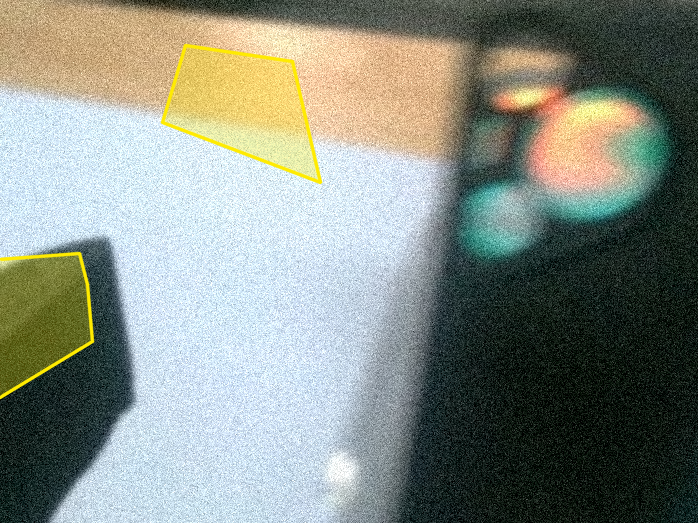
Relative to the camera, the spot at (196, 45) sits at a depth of four hundred one millimetres.
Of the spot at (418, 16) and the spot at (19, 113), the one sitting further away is the spot at (418, 16).
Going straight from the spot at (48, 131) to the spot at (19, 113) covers twenty-eight millimetres.
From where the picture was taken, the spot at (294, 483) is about two hundred fifteen millimetres away.
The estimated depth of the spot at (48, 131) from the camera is three hundred forty-seven millimetres.
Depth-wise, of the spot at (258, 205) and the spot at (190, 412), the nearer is the spot at (190, 412).
